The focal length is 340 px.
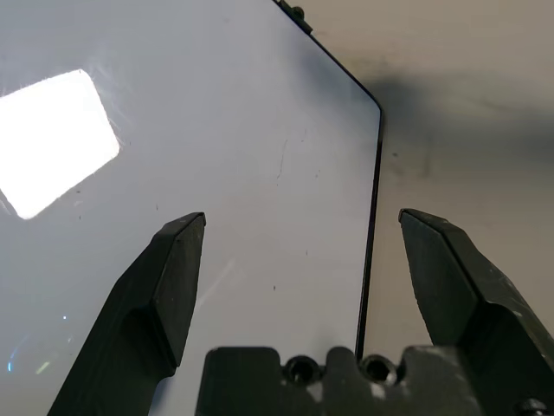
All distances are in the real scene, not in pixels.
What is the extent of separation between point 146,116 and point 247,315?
0.107 m

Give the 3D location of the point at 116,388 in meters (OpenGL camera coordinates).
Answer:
(-0.032, -0.036, -0.068)

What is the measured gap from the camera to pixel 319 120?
26.6 centimetres

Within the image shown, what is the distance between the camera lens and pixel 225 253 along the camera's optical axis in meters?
0.164

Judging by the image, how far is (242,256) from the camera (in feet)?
0.555

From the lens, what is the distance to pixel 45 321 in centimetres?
11.1

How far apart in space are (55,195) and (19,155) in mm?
18

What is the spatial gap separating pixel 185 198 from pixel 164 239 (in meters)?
0.068

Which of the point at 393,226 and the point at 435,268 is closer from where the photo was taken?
the point at 435,268

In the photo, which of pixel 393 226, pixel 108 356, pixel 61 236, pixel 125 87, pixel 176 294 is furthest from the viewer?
pixel 393 226

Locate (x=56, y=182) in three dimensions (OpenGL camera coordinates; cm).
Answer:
(-8.3, 1.0, -12.8)

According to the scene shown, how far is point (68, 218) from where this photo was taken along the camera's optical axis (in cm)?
12.6

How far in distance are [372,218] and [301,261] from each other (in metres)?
0.083

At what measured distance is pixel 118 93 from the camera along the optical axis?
0.160m

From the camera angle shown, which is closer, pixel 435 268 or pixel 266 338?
pixel 435 268

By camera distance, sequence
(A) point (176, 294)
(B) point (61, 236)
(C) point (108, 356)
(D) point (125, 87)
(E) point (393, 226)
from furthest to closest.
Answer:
(E) point (393, 226)
(D) point (125, 87)
(B) point (61, 236)
(A) point (176, 294)
(C) point (108, 356)

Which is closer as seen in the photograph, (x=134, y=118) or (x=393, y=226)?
(x=134, y=118)

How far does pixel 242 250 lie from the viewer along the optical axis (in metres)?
0.170

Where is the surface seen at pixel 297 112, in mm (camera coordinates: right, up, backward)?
(15, 72, -252)

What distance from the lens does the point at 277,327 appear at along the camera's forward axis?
163mm

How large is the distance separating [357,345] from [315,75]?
0.216 meters

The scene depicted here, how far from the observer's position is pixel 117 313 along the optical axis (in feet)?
0.244
